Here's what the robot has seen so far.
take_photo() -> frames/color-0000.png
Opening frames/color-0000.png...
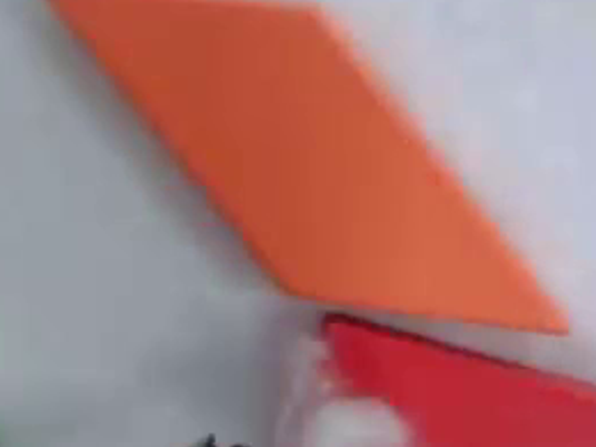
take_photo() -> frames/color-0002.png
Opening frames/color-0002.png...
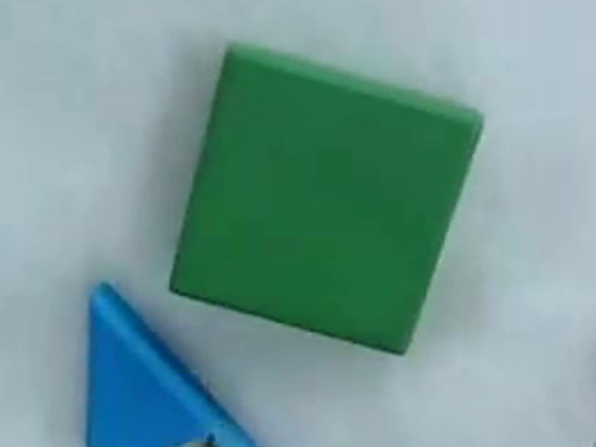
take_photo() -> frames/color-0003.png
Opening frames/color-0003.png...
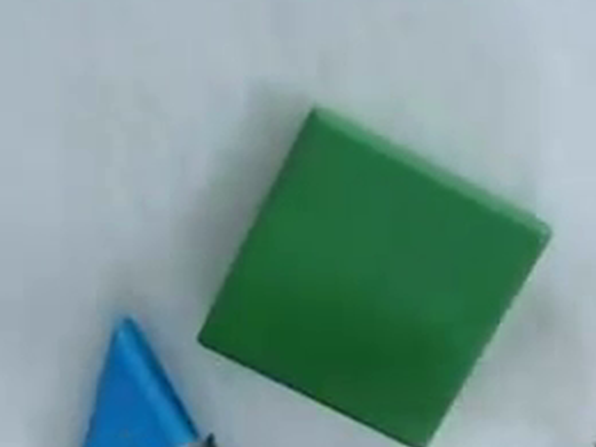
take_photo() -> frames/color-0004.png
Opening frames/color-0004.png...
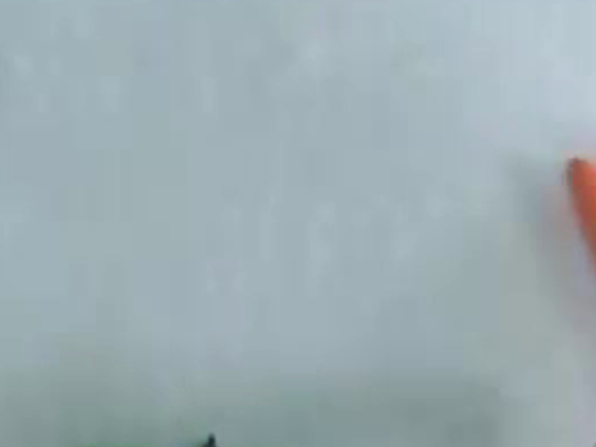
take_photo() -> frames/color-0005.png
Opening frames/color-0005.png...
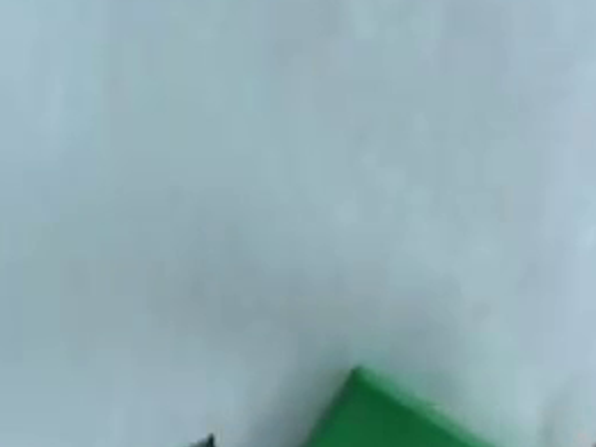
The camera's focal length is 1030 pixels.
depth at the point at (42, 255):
15.8 cm.
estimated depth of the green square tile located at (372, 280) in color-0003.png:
13.8 cm.
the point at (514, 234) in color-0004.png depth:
14.2 cm.
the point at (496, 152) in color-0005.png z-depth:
15.8 cm.
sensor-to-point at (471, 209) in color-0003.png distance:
13.5 cm.
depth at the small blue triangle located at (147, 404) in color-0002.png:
15.2 cm.
